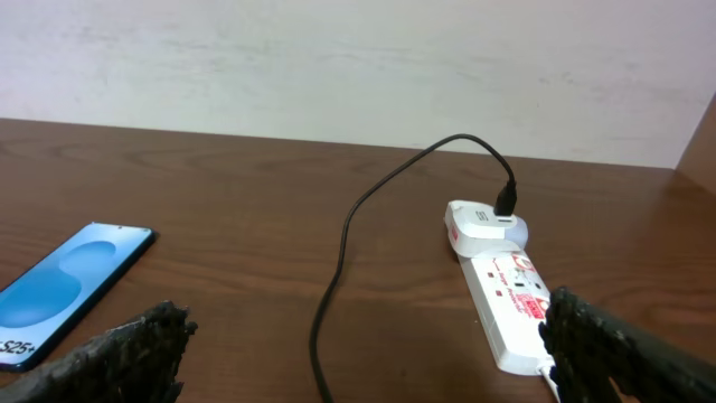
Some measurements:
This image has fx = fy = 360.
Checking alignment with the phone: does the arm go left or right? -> The phone? left.
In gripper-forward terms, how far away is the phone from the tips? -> Approximately 15.1 cm.
